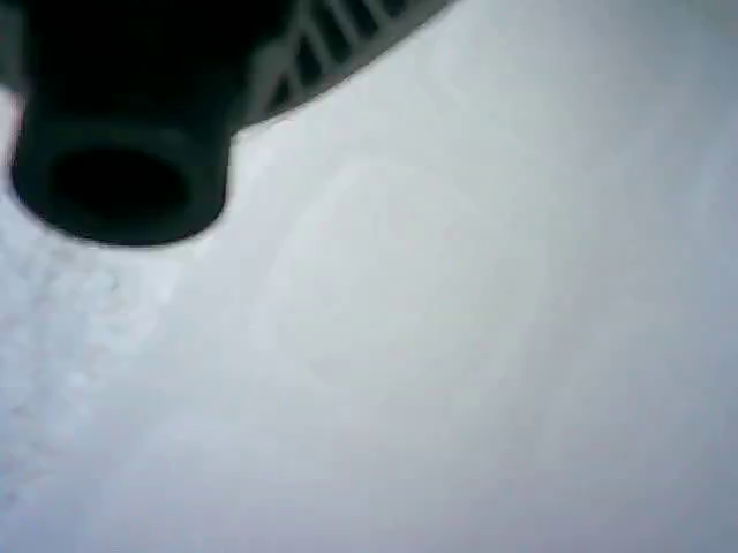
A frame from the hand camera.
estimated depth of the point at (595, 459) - 285 millimeters
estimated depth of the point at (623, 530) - 293 millimeters
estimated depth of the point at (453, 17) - 249 millimeters
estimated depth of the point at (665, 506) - 293 millimeters
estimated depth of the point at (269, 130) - 246 millimeters
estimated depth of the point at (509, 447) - 279 millimeters
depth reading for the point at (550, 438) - 281 millimeters
